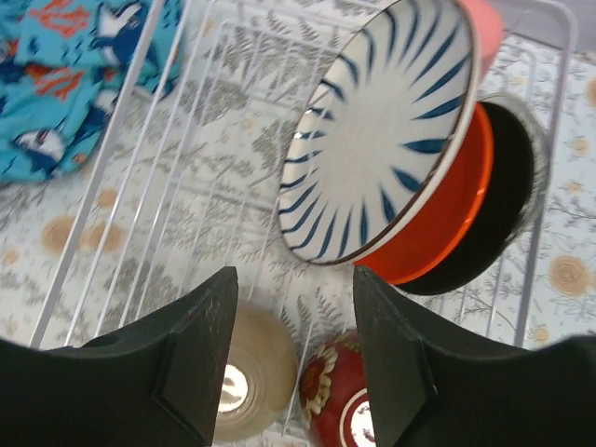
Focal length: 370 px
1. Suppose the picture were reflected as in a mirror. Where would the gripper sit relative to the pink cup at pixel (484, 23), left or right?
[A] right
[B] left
A
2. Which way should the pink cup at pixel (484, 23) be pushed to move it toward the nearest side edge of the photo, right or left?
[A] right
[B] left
A
